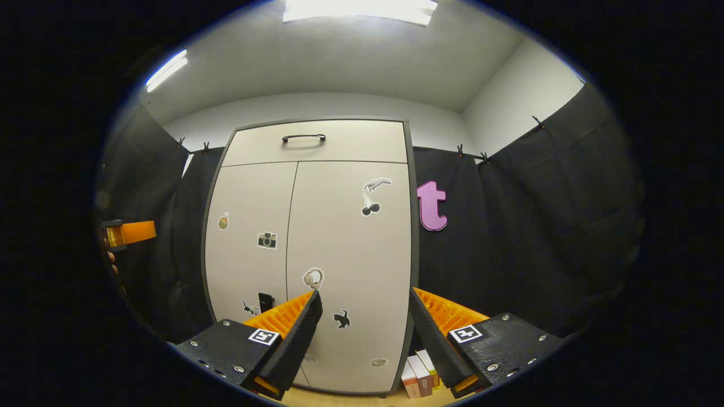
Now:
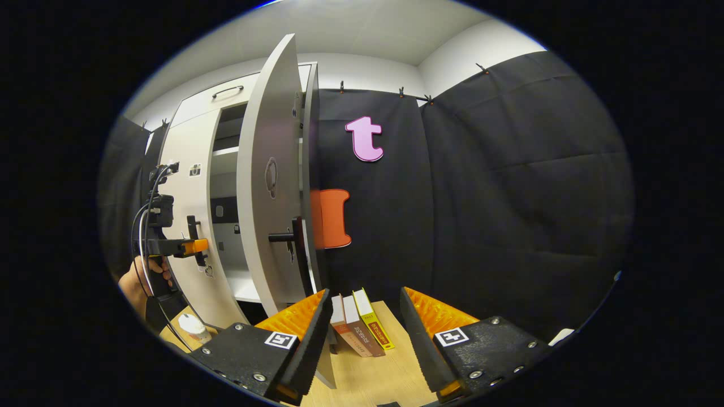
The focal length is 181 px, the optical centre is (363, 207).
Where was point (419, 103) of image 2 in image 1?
[476, 162]
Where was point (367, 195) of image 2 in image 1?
[431, 265]
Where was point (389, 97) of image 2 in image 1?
[450, 157]
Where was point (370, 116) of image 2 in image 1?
[435, 180]
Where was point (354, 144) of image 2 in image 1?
[421, 213]
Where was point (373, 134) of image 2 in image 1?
[438, 201]
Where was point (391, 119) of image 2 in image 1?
[454, 183]
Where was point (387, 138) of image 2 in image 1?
[450, 204]
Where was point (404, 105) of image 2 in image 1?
[464, 166]
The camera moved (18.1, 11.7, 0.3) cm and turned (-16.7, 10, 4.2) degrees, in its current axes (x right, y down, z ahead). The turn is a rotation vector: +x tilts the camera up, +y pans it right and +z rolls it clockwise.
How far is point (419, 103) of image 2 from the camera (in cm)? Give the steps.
Match in image 1: (476, 162)
Lens distortion: too large to triangulate
Depth ~ 104.3 cm
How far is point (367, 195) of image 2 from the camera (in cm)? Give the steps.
Match in image 1: (431, 265)
Lens distortion: too large to triangulate
Depth ~ 92.5 cm
